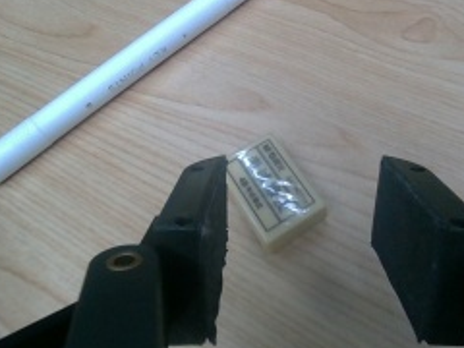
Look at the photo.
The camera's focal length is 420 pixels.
Comparing the eraser near (277, 192) and the white pen near (126, 66), the smaller distance from the camera belongs to the eraser.
The length of the eraser near (277, 192) is about 0.03 metres.
Edge to edge, the eraser near (277, 192) spans 0.02 metres.
Straight-line distance, the eraser near (277, 192) to the white pen near (126, 66): 0.08 metres.
